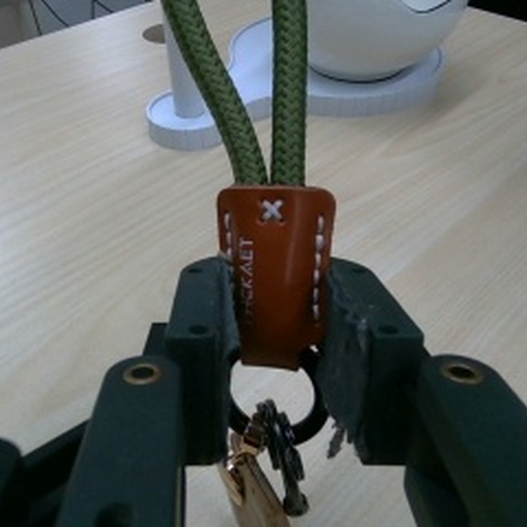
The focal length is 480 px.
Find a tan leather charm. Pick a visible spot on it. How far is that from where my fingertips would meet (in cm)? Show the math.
Where the fingertips would meet: at (275, 295), depth ≈ 11.4 cm
Tan leather charm: at (275, 218), depth ≈ 8.8 cm
Forward = object depth - fingertip depth = 8.8 - 11.4 = -2.6 cm
Right of the fingertips ≈ -0.2 cm
Down from the fingertips ≈ -1.6 cm
Total distance = √(forward² + right² + down²) = √((-2.6)² + (-0.2)² + (-1.6)²) = 3.1 cm
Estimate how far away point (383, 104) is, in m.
0.338
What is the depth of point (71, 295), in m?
0.234
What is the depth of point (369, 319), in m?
0.077
